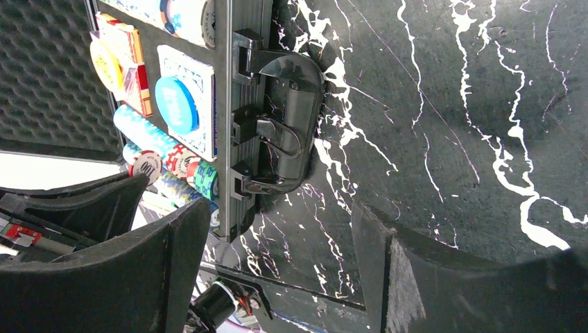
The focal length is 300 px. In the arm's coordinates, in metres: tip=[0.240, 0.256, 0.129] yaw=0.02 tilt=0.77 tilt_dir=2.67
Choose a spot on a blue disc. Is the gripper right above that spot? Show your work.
Blue disc: at (174, 98)
Going straight down, the gripper lands at: (381, 132)
Gap right in the picture ≈ -0.148 m
Gap up in the picture ≈ 0.015 m
Picture right, in the arm's axes = (cos(yaw), sin(yaw)) = (cos(0.02), sin(0.02)) = (1.000, 0.020)
Picture up, in the arm's axes = (-sin(yaw), cos(yaw)) = (-0.020, 1.000)
Move = gap right × picture right + gap up × picture up = -0.148 × (1.000, 0.020) + 0.015 × (-0.020, 1.000) = (-0.148, 0.012) m
Target = tip + move = (0.240, 0.256) + (-0.148, 0.012) = (0.092, 0.268) m
Distance to move = √((-0.148)² + 0.012²) = 0.148 m
Lined up (within 0.02 m)? 0.148 ≥ 0.02, so no
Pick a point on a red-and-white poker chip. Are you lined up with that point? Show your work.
Red-and-white poker chip: at (148, 163)
Going straight down, the gripper lands at: (381, 132)
Gap right in the picture ≈ -0.203 m
Gap up in the picture ≈ -0.061 m
Picture right, in the arm's axes = (cos(yaw), sin(yaw)) = (cos(0.02), sin(0.02)) = (1.000, 0.020)
Picture up, in the arm's axes = (-sin(yaw), cos(yaw)) = (-0.020, 1.000)
Move = gap right × picture right + gap up × picture up = -0.203 × (1.000, 0.020) + (-0.061) × (-0.020, 1.000) = (-0.202, -0.065) m
Target = tip + move = (0.240, 0.256) + (-0.202, -0.065) = (0.038, 0.191) m
Distance to move = √((-0.202)² + (-0.065)²) = 0.212 m
Lined up (within 0.02 m)? 0.212 ≥ 0.02, so no
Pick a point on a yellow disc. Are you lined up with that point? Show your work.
Yellow disc: at (107, 65)
Going straight down, the gripper lands at: (381, 132)
Gap right in the picture ≈ -0.259 m
Gap up in the picture ≈ 0.027 m
Picture right, in the arm's axes = (cos(yaw), sin(yaw)) = (cos(0.02), sin(0.02)) = (1.000, 0.020)
Picture up, in the arm's axes = (-sin(yaw), cos(yaw)) = (-0.020, 1.000)
Move = gap right × picture right + gap up × picture up = -0.259 × (1.000, 0.020) + 0.027 × (-0.020, 1.000) = (-0.260, 0.022) m
Target = tip + move = (0.240, 0.256) + (-0.260, 0.022) = (-0.020, 0.278) m
Distance to move = √((-0.260)² + 0.022²) = 0.261 m
Lined up (within 0.02 m)? 0.261 ≥ 0.02, so no
